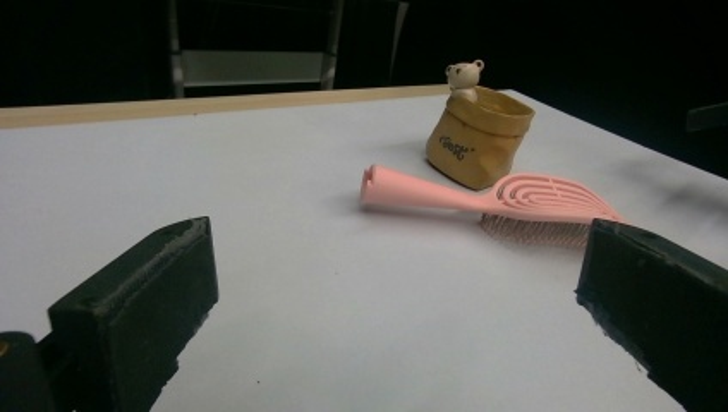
**Question:** Report the depth value at the spot at (205, 263). Give it in cm. A rough figure will do. Leave out the unit.
**Answer:** 8

**Question:** What's the distance to the spot at (273, 79) from the camera position? Give it in cm. A rough figure will do. Leave out the unit.
**Answer:** 185

**Question:** distance from camera to the spot at (71, 285)? Give it in cm. A rough figure will do. Leave out the unit.
**Answer:** 19

**Question:** Find the distance between the little toy bear at (464, 78) and the camera. Give it in cm. A rough figure will do. Leave out the unit.
**Answer:** 33

**Question:** What distance is the spot at (643, 175) from the camera at? Give it in cm. A rough figure will do. Leave out the unit.
**Answer:** 49

**Question:** Compute the depth of the spot at (181, 218) in camera coordinates. Give it in cm. A rough figure will do. Leave out the unit.
**Answer:** 25

**Question:** Can you tell how far the spot at (625, 248) is from the camera? Give it in cm. A rough figure will do. Leave out the unit.
**Answer:** 8

**Question:** Give an estimate of the distance between the spot at (684, 323) and the spot at (71, 285). Give it in cm. A rough figure will do. Leave out the unit.
**Answer:** 24

